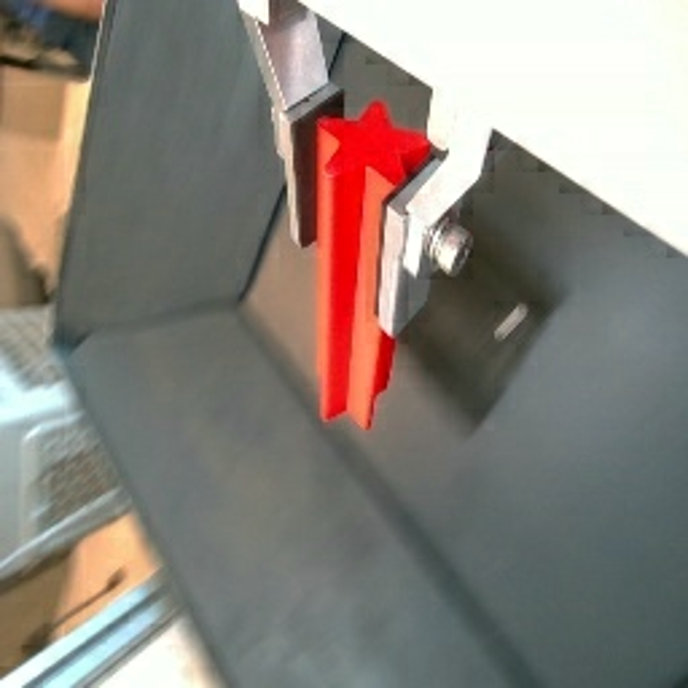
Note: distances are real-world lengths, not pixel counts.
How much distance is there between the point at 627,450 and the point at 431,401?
0.163m

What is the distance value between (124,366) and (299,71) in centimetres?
47.9

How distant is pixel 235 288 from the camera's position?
1.737ft

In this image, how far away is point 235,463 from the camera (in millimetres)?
469

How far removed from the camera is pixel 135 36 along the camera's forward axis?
1.346 feet

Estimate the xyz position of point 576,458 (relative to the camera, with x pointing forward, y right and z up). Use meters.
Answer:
(0.349, 0.201, -0.072)

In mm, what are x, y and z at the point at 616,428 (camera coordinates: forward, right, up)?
(331, 223, -51)

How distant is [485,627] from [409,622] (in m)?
0.074

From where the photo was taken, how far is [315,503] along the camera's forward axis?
1.472 feet

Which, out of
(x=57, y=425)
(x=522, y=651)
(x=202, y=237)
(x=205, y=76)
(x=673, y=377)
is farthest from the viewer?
(x=57, y=425)

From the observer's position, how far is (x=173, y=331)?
537mm

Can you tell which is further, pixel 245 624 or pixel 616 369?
pixel 245 624

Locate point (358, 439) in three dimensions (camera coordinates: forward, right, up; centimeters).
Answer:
(46.6, 2.5, -7.9)

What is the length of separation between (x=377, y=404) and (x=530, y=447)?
5.98 inches

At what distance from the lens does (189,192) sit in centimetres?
47.6

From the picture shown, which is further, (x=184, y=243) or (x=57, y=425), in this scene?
(x=57, y=425)

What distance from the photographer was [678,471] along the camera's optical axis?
1.024 feet

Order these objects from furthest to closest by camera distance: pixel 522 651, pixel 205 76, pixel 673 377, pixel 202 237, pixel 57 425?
pixel 57 425 → pixel 202 237 → pixel 205 76 → pixel 522 651 → pixel 673 377

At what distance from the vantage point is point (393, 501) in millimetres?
449

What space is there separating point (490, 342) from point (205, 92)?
342mm

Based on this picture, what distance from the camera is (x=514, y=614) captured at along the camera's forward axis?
1.277 ft

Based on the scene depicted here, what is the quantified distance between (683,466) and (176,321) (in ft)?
1.736

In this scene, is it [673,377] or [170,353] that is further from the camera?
[170,353]
